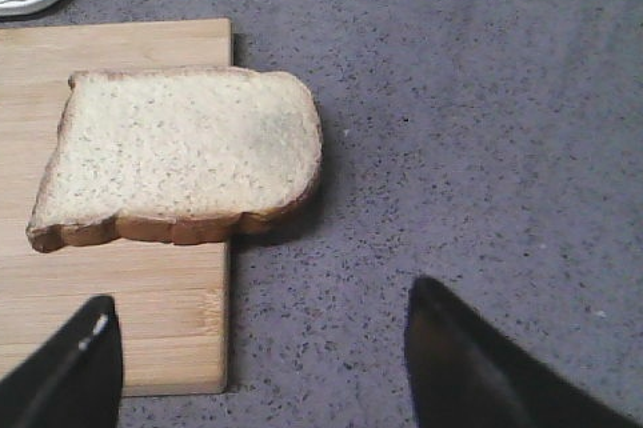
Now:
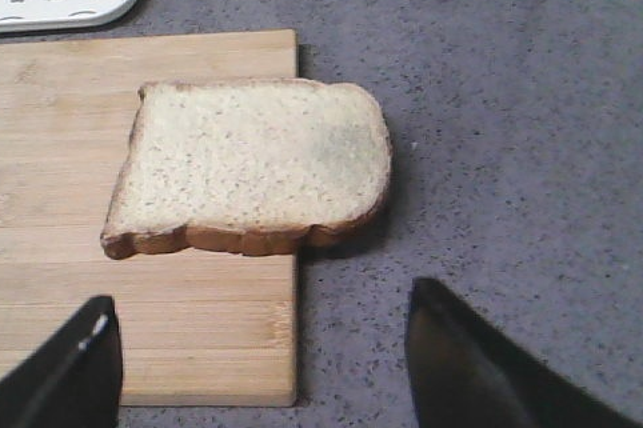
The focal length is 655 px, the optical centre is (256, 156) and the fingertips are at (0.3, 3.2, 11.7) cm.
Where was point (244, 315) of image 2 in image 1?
[175, 304]
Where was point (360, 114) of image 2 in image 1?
[292, 102]
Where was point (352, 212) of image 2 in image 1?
[283, 199]
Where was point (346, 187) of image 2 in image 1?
[277, 174]
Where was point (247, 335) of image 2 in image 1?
[177, 323]
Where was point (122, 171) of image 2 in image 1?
[50, 162]
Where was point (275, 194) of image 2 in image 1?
[206, 182]
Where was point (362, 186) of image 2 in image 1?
[292, 172]
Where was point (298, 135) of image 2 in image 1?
[230, 123]
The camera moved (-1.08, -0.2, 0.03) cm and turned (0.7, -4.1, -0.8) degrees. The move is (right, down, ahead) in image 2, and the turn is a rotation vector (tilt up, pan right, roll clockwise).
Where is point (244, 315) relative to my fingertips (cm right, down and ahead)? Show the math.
Match in image 1: (175, 304)
Lens distortion: small
Without the rotation = (175, 304) rotated by (-0.7, 4.1, 0.8) degrees = (220, 311)
Disparity in x = 220 - 244 = -24 px
Pixels from centre = 220 - 256 = -36 px
Depth = (focal length × move right - pixels from centre × move ahead) / disparity = (655 × (-1.08) - (-36) × 0.03) / (-24) = (-707.4 - (-1.08)) / (-24) = -706.32 / (-24) = 29.4 cm
Right of the camera = (x - centre x) × depth / focal length = (244 - 256) × 29.4 / 655 = -0.5 cm
Down from the camera = (y - centre y) × depth / focal length = (315 - 156) × 29.4 / 655 = 7.1 cm
From the fingertips = (right, down, depth) - fingertips = (-0.5, 7.1, 29.4) - (0.3, 3.2, 11.7) = (-0.8, 3.9, 17.7) cm
Between the fingers? no
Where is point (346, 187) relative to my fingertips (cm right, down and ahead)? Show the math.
Match in image 1: (277, 174)
Lens distortion: small
Without the rotation = (277, 174) rotated by (-0.7, 4.1, 0.8) degrees = (324, 183)
Disparity in x = 324 - 346 = -22 px
Pixels from centre = 324 - 256 = 68 px
Depth = (focal length × move right - pixels from centre × move ahead) / disparity = (655 × (-1.08) - 68 × 0.03) / (-22) = (-707.4 - 2.04) / (-22) = -709.44 / (-22) = 32.2 cm
Right of the camera = (x - centre x) × depth / focal length = (346 - 256) × 32.2 / 655 = 4.4 cm
Down from the camera = (y - centre y) × depth / focal length = (187 - 156) × 32.2 / 655 = 1.5 cm
From the fingertips = (right, down, depth) - fingertips = (4.4, 1.5, 32.2) - (0.3, 3.2, 11.7) = (4.1, -1.7, 20.5) cm
Between the fingers? no
